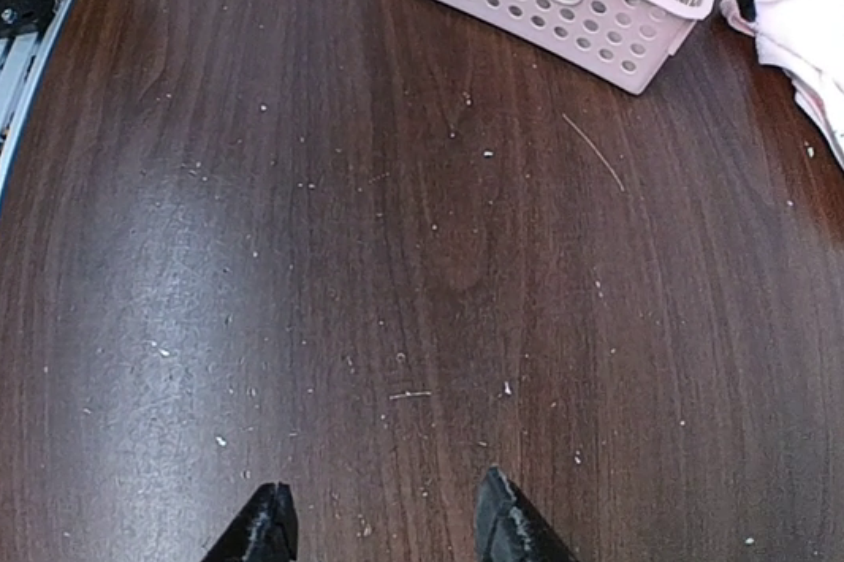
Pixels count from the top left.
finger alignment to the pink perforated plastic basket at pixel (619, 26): 5.0 in to the right, then 3.2 in up
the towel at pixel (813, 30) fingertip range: 16.1 in
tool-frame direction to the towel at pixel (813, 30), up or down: up
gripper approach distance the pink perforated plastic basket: 8.5 in
